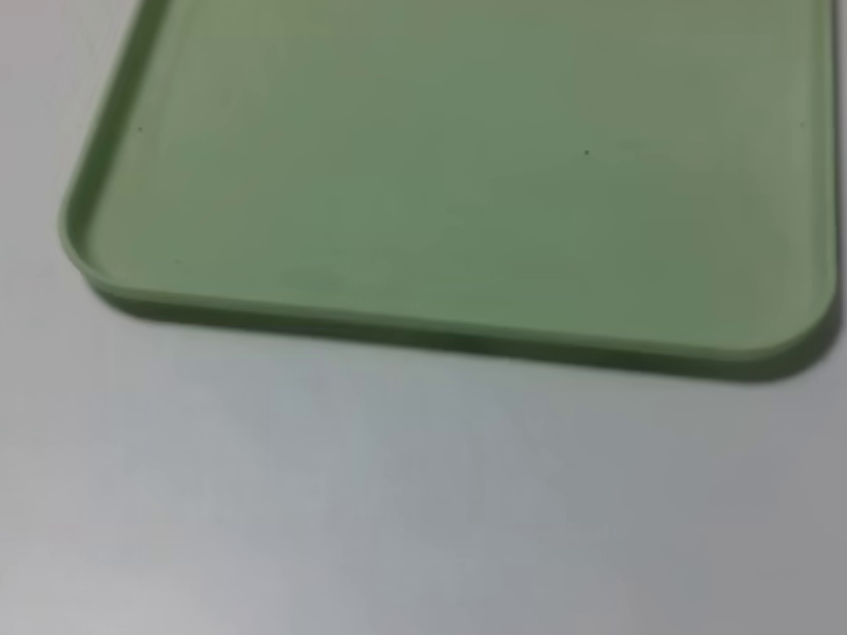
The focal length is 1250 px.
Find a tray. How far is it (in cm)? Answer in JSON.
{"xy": [468, 106], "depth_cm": 47.1}
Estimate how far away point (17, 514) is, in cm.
38.9
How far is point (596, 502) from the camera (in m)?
0.39
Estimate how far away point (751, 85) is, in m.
0.47
